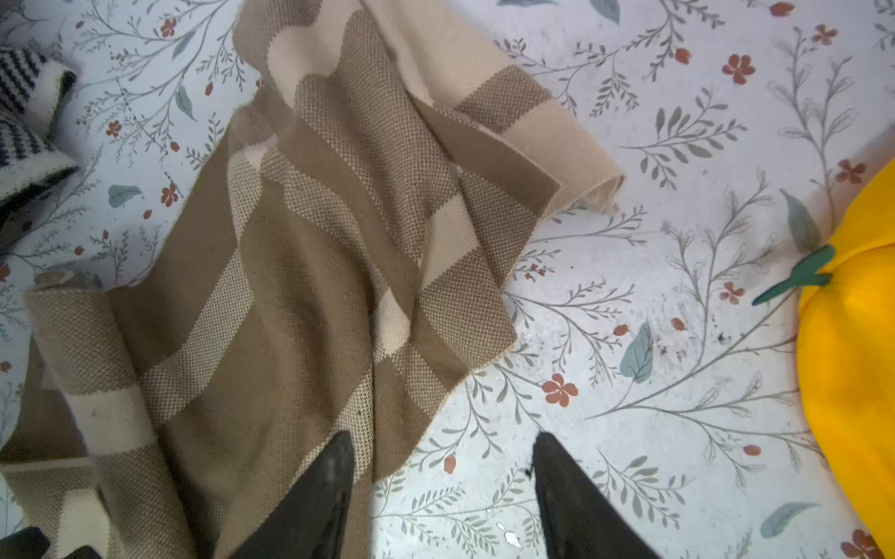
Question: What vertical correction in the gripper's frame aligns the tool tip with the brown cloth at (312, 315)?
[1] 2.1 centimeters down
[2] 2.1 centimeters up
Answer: 1

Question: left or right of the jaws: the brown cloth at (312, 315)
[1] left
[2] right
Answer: 1

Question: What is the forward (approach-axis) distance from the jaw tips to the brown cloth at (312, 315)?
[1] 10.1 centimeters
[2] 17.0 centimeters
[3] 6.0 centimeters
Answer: 1

